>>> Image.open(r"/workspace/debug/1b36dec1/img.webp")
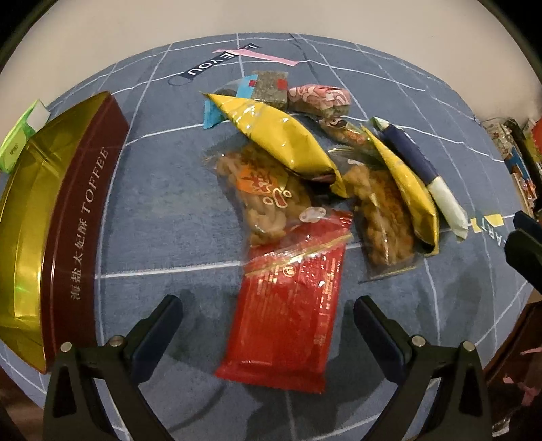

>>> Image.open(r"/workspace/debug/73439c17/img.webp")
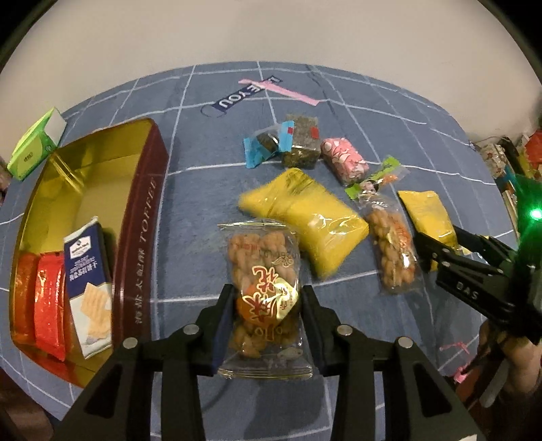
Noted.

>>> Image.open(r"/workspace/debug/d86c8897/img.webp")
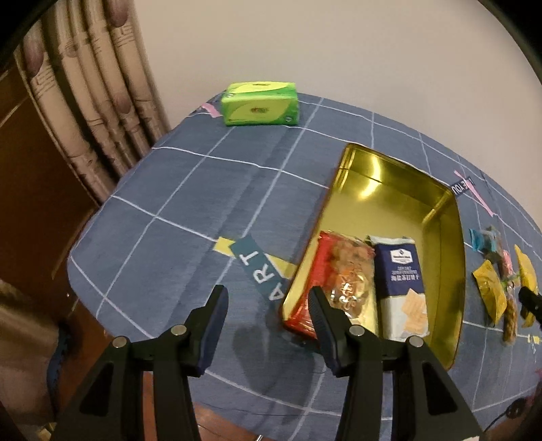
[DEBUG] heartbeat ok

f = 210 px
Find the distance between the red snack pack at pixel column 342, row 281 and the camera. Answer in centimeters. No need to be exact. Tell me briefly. Somewhere near 16 cm.
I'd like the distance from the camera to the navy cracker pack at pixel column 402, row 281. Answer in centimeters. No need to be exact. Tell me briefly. The camera is 18 cm from the navy cracker pack at pixel column 402, row 281.
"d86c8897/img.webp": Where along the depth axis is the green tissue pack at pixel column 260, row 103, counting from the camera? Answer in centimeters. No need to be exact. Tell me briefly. The depth is 30 cm.
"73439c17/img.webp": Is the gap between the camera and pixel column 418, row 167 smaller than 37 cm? yes
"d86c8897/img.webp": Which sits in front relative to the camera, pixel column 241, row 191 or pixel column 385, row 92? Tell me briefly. Pixel column 241, row 191 is the nearer one.
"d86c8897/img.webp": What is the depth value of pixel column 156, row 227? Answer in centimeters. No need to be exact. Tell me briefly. Approximately 24 cm.
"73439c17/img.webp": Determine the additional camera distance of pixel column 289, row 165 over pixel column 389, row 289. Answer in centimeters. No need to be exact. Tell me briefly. 5 cm farther.
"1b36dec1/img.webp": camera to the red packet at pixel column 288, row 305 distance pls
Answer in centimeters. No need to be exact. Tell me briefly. Somewhere near 10 cm.
